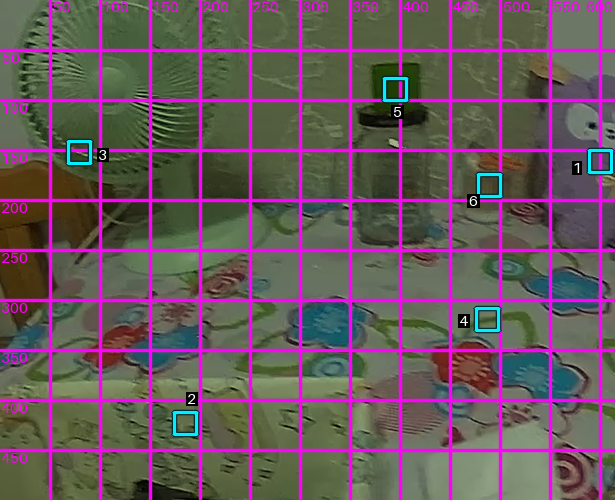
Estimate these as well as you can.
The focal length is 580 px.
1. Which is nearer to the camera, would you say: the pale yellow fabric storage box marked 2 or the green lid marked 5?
the pale yellow fabric storage box
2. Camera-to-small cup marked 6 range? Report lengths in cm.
62.2 cm
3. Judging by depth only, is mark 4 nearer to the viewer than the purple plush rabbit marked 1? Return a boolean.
true
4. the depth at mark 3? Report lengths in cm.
51.3 cm
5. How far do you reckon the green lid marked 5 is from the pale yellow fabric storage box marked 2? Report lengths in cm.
39.9 cm
